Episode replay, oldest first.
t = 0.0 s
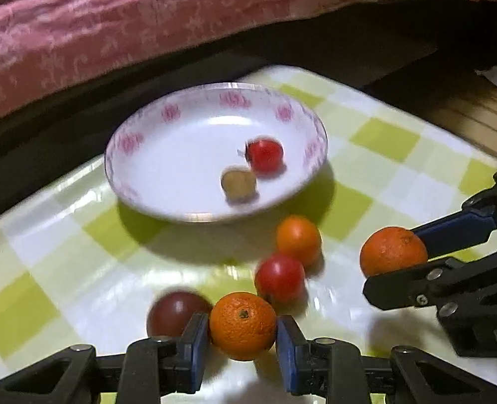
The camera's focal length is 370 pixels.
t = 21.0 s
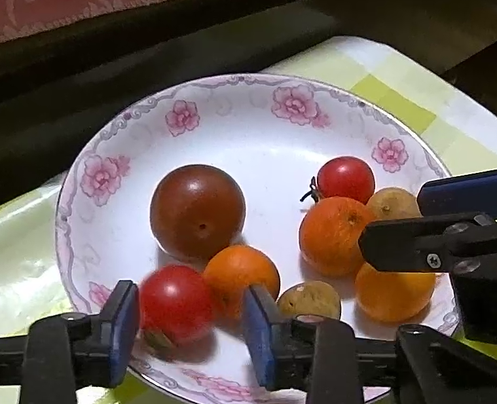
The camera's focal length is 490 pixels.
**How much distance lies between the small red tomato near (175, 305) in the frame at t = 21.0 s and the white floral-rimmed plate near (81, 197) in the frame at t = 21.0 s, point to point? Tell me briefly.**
That's roughly 7.3cm.

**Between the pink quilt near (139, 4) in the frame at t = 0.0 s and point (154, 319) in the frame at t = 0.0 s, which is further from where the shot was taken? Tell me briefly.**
The pink quilt near (139, 4) in the frame at t = 0.0 s is more distant.

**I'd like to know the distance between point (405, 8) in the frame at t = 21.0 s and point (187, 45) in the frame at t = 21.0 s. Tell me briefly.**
It's about 23.2cm.

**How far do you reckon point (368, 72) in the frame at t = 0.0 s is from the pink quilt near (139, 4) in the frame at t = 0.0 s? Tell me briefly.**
They're about 43.6cm apart.

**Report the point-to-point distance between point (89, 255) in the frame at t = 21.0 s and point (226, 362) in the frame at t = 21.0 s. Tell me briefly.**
Roughly 7.0cm.

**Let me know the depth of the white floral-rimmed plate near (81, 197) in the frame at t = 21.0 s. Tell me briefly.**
The depth is 20.3cm.

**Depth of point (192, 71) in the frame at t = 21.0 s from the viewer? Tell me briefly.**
Roughly 27.1cm.

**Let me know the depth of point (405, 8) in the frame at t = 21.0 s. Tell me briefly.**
It's about 38.8cm away.

